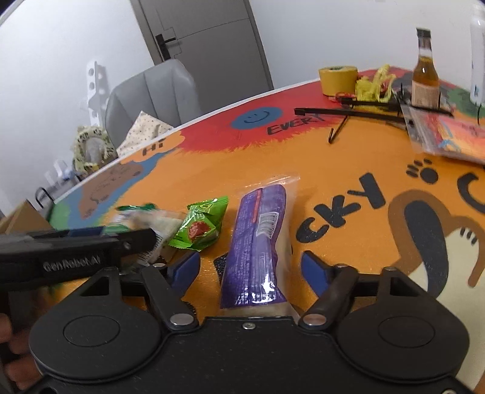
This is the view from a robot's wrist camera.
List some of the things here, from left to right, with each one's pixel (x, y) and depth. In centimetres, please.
clear plastic snack bag: [165, 224], 18.9 cm
gray chair: [166, 91], 89.8 cm
green candy wrapper: [201, 228], 19.2 cm
gray door: [216, 41], 151.3 cm
clear plastic snack bag: [254, 283], 11.9 cm
yellow tape roll: [334, 80], 36.7 cm

